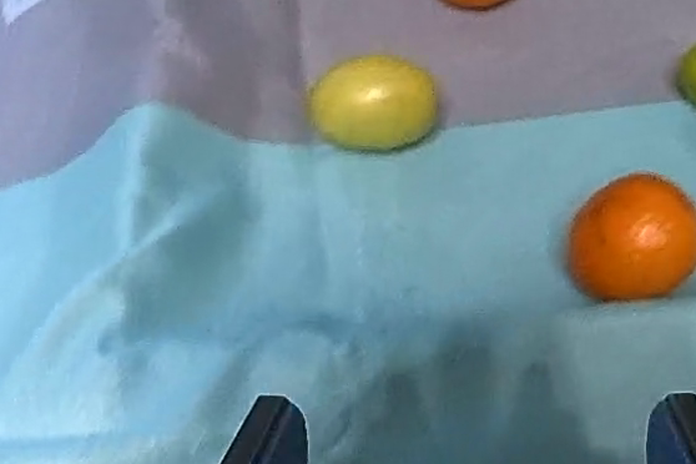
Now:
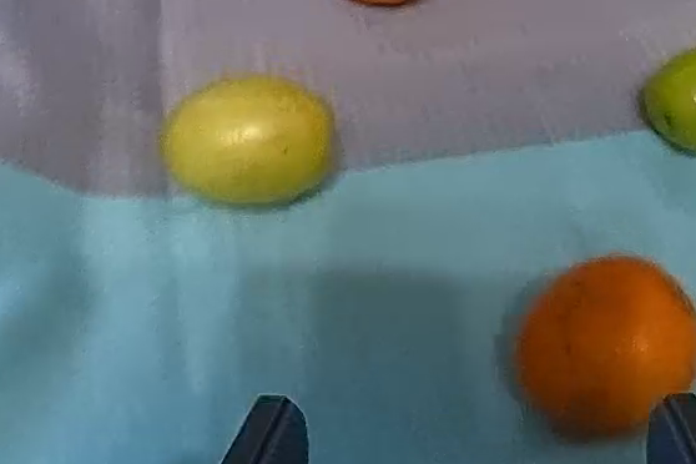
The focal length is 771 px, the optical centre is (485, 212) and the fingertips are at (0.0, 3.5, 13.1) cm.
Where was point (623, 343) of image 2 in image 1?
[641, 235]
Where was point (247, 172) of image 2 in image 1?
[373, 123]
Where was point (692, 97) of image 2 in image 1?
out of view
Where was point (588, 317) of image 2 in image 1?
[616, 216]
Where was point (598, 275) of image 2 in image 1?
[625, 186]
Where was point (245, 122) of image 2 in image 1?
[370, 87]
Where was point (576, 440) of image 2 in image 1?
[606, 303]
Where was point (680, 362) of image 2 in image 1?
[683, 249]
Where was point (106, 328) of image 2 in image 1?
[266, 232]
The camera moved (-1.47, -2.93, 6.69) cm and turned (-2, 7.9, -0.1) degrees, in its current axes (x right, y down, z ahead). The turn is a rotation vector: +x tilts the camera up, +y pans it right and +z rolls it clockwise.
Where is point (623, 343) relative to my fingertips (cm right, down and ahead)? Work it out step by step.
In image 1: (641, 235)
Lens distortion: small
Corrected for the turn = (641, 235) rotated by (2, -7.9, 0.1) degrees = (533, 208)
Parallax in y = 208 - 343 = -135 px
Pixels from centre = 208 - 212 = -4 px
Depth = (focal length × move down - pixels from centre × move ahead) / parallax = (771 × (-2.93) - (-4) × 6.69) / (-135) = (-2259.03 - (-26.76)) / (-135) = -2232.27 / (-135) = 16.5 cm
Right of the camera = (x - centre x) × depth / focal length = (623 - 485) × 16.5 / 771 = 3.0 cm
Down from the camera = (y - centre y) × depth / focal length = (343 - 212) × 16.5 / 771 = 2.8 cm
From the fingertips = (right, down, depth) - fingertips = (3.0, 2.8, 16.5) - (0.0, 3.5, 13.1) = (3.0, -0.7, 3.4) cm
Between the fingers? no
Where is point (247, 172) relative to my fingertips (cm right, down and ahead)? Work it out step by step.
In image 1: (373, 123)
Lens distortion: small
Corrected for the turn = (373, 123) rotated by (2, -7.9, 0.1) degrees = (261, 92)
Parallax in y = 92 - 172 = -80 px
Pixels from centre = 92 - 212 = -120 px
Depth = (focal length × move down - pixels from centre × move ahead) / parallax = (771 × (-2.93) - (-120) × 6.69) / (-80) = (-2259.03 - (-802.8)) / (-80) = -1456.23 / (-80) = 18.2 cm
Right of the camera ≈ -5.8 cm
Down from the camera ≈ -1.0 cm
From the fingertips = (right, down, depth) - fingertips = (-5.8, -1.0, 18.2) - (0.0, 3.5, 13.1) = (-5.8, -4.5, 5.1) cm
Between the fingers? no
